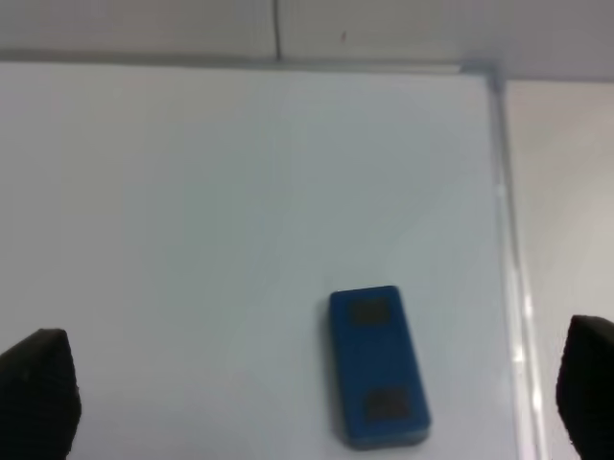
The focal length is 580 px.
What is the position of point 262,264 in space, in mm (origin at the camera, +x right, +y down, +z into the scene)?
(-33, 24, 452)

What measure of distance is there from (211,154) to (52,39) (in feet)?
0.581

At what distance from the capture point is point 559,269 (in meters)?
0.435

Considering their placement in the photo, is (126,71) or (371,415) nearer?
(371,415)

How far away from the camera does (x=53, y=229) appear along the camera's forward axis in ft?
1.563

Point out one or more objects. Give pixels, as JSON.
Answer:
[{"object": "eraser", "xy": [377, 365]}]

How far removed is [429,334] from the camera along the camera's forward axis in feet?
1.325

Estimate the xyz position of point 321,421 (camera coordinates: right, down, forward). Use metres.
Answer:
(0.011, 0.119, 0.368)

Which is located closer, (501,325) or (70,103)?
(501,325)

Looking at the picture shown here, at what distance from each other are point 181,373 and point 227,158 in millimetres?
209

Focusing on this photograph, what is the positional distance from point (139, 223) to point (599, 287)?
1.173ft

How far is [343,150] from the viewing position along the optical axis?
530 millimetres

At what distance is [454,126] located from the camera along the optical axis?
54.2 centimetres

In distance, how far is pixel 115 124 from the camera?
550 mm

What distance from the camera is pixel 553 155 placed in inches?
20.23

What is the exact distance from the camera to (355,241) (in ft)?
1.513

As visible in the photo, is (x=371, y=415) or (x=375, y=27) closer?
(x=371, y=415)

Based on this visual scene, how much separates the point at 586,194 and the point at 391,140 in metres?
0.170
